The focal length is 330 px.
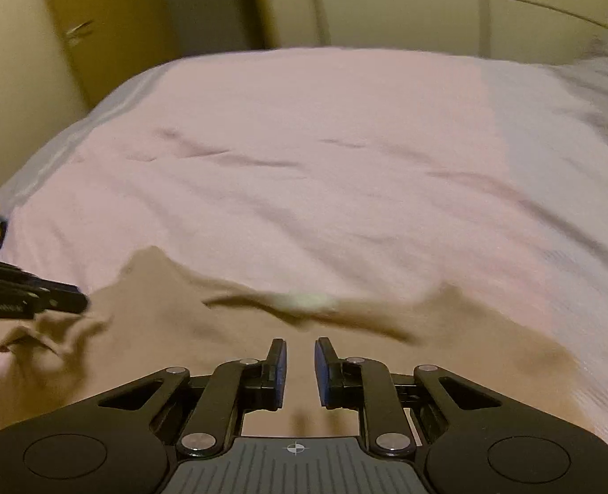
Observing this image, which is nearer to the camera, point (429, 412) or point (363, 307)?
point (429, 412)

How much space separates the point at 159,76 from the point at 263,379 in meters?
1.048

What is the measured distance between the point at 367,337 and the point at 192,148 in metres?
0.397

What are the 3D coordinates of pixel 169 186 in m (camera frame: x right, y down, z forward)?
(-0.177, -0.082, 0.413)

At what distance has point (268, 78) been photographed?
0.659 metres

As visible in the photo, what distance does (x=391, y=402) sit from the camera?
72 mm

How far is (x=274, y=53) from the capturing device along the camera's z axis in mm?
837

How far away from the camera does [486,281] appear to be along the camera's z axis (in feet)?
0.753

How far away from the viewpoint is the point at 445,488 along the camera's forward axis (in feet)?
0.132

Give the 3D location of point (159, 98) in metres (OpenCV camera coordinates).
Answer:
(-0.355, -0.376, 0.719)

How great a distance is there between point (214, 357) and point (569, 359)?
0.255 metres

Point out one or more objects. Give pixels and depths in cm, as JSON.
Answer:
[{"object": "garment", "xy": [190, 328], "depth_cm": 24.2}, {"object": "label", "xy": [300, 301], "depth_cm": 24.8}, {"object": "pink blanket", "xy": [297, 181], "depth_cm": 36.0}]

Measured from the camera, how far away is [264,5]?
5.253ft

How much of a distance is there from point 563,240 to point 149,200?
0.472 m

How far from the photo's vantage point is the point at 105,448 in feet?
0.151

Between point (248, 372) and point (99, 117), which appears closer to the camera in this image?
point (248, 372)

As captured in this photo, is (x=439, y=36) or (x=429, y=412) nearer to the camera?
(x=429, y=412)

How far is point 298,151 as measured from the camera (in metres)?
0.408
